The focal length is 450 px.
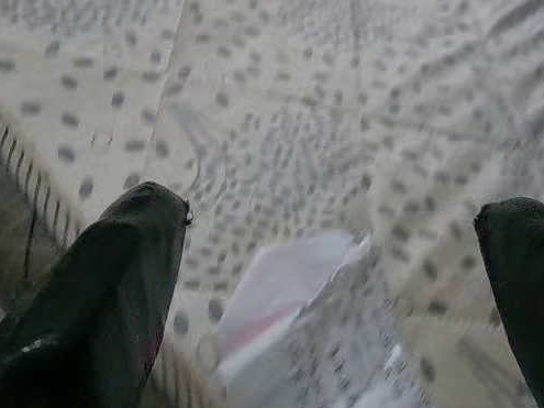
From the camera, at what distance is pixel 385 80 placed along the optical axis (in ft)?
0.816

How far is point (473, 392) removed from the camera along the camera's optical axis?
6.52 inches

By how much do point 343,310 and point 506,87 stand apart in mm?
193

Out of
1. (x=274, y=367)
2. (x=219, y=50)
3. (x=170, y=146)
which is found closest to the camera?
(x=274, y=367)

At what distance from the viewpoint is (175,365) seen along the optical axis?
0.150 m

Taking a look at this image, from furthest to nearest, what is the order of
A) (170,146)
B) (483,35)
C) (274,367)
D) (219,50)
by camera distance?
(483,35)
(219,50)
(170,146)
(274,367)

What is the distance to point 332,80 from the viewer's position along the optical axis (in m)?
0.239

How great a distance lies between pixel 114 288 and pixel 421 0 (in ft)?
1.017

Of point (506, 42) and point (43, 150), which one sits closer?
point (43, 150)

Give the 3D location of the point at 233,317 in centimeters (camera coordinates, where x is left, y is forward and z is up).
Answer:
(1.4, 16.2, -4.0)

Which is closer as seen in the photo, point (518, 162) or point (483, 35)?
point (518, 162)

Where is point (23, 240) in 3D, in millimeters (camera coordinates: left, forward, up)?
(93, 174, -14)

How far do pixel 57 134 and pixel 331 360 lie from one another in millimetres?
140

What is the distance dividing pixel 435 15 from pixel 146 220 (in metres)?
0.286

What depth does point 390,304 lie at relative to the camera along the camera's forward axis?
6.98 inches

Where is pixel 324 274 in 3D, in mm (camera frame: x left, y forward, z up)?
(-21, 177, -28)

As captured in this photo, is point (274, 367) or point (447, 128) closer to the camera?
point (274, 367)

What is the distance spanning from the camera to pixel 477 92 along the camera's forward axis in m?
0.261

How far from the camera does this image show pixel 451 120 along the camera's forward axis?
9.56 inches

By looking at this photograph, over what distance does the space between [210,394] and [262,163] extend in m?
0.096

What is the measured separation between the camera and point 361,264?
7.23 inches

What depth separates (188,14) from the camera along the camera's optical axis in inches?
9.56

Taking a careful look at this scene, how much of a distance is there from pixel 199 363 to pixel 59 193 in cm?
8.4
